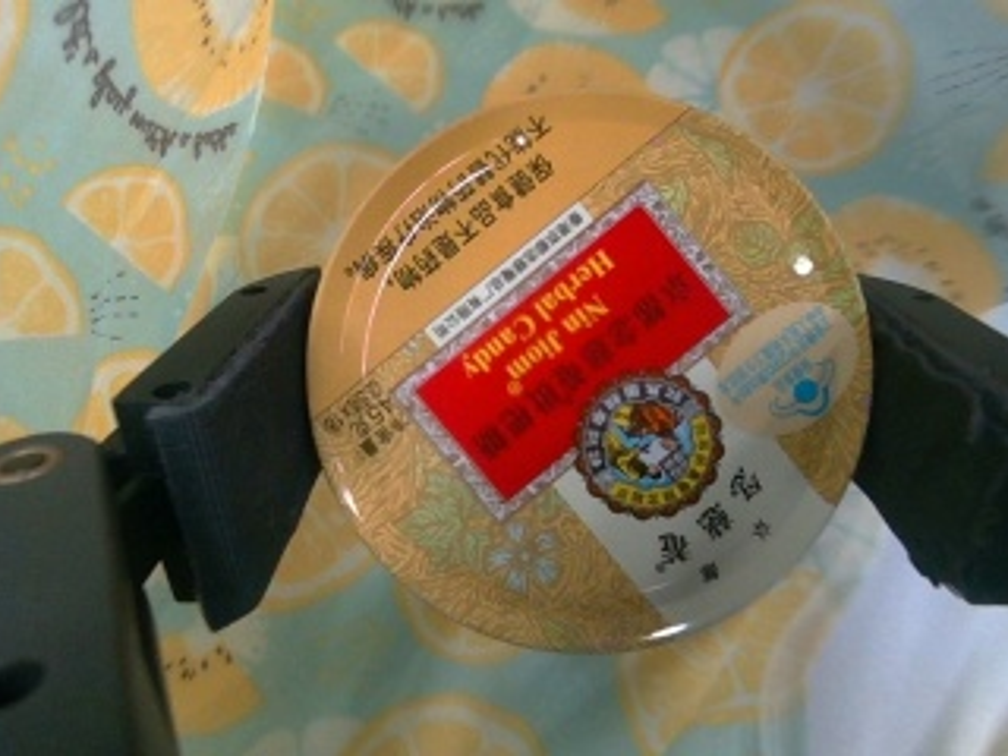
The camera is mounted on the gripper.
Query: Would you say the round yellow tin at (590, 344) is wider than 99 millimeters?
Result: no
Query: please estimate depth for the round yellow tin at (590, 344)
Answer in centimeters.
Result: Roughly 7.8 centimeters from the viewpoint.
